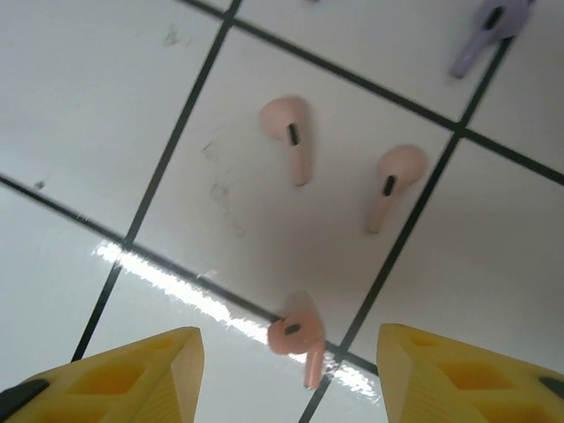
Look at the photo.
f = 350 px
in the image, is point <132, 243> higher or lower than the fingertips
higher

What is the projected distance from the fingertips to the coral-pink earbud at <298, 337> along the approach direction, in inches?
1.1

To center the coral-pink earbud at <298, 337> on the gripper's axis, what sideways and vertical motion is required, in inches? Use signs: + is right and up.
(0.2, -1.0)

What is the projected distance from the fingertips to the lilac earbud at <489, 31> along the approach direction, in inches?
2.6

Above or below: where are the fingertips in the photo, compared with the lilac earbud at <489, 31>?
below

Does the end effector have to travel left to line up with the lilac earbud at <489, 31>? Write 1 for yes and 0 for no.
0

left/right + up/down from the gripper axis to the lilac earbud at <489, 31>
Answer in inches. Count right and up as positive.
(2.7, 3.0)

